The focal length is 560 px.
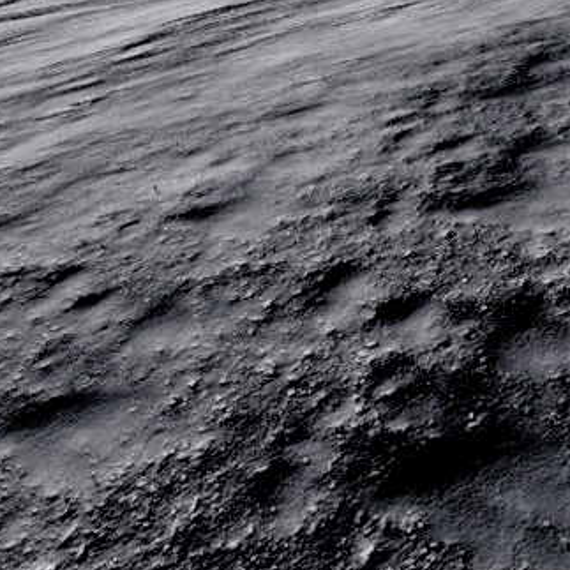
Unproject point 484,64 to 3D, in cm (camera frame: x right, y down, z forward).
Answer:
(416, -451, 1202)

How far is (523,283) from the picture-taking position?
5758 millimetres

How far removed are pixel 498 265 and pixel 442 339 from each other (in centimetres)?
128

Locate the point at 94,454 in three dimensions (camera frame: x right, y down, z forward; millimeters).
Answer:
(-1814, 1639, 5378)

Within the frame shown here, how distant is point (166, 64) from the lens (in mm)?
20326

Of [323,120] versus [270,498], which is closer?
[270,498]

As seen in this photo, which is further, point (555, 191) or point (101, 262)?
point (101, 262)

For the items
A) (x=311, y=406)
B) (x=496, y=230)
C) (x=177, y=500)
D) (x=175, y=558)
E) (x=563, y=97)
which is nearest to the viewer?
(x=175, y=558)

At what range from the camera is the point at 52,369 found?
261 inches

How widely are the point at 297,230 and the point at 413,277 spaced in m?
2.11

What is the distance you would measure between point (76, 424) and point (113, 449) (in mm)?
655

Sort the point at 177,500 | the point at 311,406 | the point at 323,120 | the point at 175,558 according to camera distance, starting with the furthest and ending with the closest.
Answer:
1. the point at 323,120
2. the point at 311,406
3. the point at 177,500
4. the point at 175,558

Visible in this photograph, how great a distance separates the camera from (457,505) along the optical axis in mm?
4046

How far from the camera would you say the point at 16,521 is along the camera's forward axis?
4968mm

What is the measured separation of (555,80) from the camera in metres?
10.3

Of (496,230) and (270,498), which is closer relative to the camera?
(270,498)

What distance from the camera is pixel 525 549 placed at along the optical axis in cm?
368

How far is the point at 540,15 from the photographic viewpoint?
574 inches

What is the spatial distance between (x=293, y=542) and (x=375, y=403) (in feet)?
4.74

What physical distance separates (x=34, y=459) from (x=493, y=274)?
5.05 m

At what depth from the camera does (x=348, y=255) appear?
6996mm

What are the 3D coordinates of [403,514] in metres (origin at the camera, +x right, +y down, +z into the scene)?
(0.90, 1.75, 4.10)

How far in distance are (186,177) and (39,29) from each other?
37.5 meters
